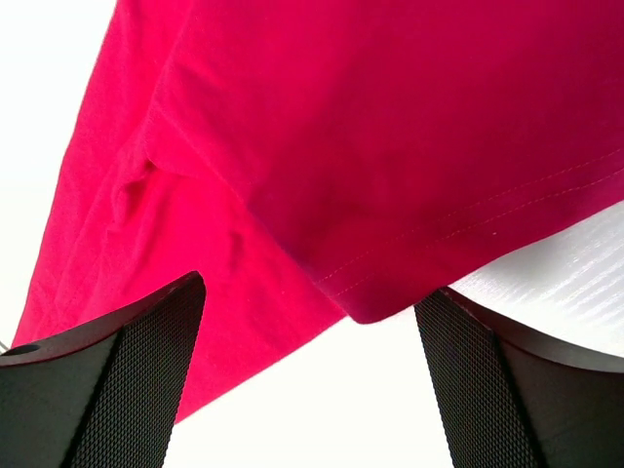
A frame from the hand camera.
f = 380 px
How far across, left or right, is the red cloth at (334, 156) from the jaws?
=> right: 1.0 centimeters
would 1 centimeter of forward travel leave the gripper short of the red cloth
(yes/no)
=> yes
